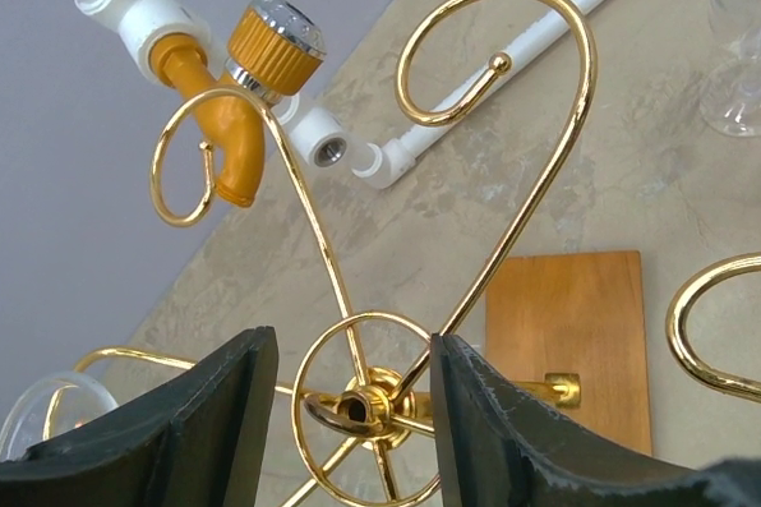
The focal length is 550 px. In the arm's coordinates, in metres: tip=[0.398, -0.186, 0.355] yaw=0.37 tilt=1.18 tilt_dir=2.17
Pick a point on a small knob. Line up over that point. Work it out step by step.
Small knob: pixel (275, 41)
Going straight down, the gripper lands at: (567, 381)
Offset right in the picture ~ -0.053 m
Offset up in the picture ~ 0.125 m
Picture right, in the arm's axes = (cos(yaw), sin(yaw)) = (cos(0.37), sin(0.37)) = (0.932, 0.362)
Picture up, in the arm's axes = (-sin(yaw), cos(yaw)) = (-0.362, 0.932)
Move = offset right * picture right + offset up * picture up = -0.053 * (0.932, 0.362) + 0.125 * (-0.362, 0.932) = (-0.095, 0.097) m
New position = tip + move = (0.398, -0.186) + (-0.095, 0.097) = (0.303, -0.089) m
Length of the move = sqrt((-0.095)**2 + 0.097**2) = 0.136 m
Lined up before moving (within 0.02 m)? 0.136 >= 0.02, so no
